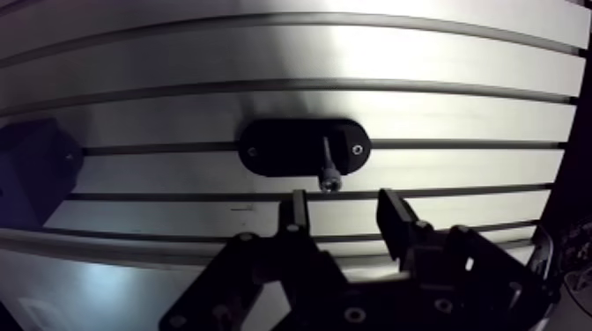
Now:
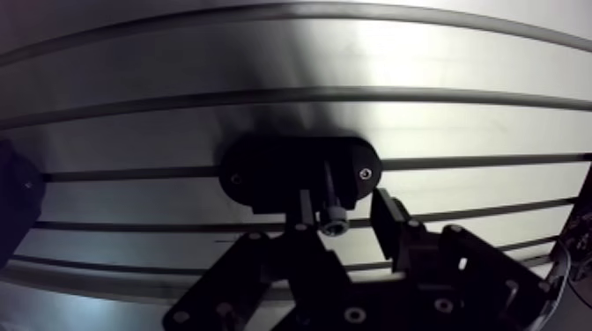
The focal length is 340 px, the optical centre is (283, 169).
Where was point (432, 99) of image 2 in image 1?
[413, 90]
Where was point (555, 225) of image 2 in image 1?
[534, 209]
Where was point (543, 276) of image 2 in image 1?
[527, 261]
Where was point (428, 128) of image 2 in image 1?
[410, 113]
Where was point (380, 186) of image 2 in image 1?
[370, 162]
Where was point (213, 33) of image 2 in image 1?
[237, 34]
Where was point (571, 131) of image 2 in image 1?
[542, 121]
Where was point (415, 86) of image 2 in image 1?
[398, 79]
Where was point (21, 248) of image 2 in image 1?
[52, 220]
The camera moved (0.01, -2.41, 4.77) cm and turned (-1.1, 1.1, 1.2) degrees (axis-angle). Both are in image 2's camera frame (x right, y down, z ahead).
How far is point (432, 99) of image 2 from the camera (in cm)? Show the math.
Same point in image 1: (413, 90)
Lens distortion: too large to triangulate
Depth by eye: about 19.8 cm
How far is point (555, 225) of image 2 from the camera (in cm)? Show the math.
Same point in image 1: (534, 209)
Lens distortion: too large to triangulate
Depth by eye: about 25.9 cm
